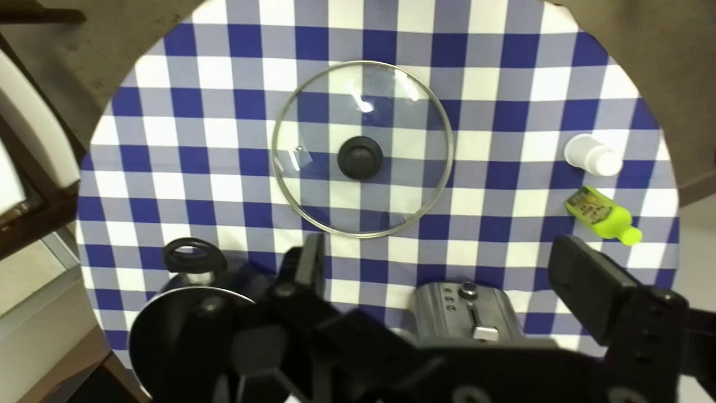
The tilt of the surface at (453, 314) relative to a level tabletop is 89°.
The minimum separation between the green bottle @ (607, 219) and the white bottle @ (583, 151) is 3 cm.
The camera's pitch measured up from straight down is 21°.
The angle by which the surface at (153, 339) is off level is 76°.
